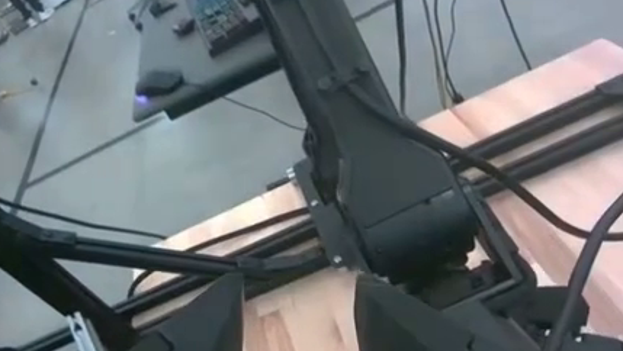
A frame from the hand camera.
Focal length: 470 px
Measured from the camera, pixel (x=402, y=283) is 0.276 m away.
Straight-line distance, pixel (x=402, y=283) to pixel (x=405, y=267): 0.015 m.
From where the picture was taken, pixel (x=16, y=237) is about 0.451 m away.
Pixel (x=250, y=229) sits 0.682 m from the camera.
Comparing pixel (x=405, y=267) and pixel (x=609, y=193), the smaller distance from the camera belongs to pixel (x=405, y=267).
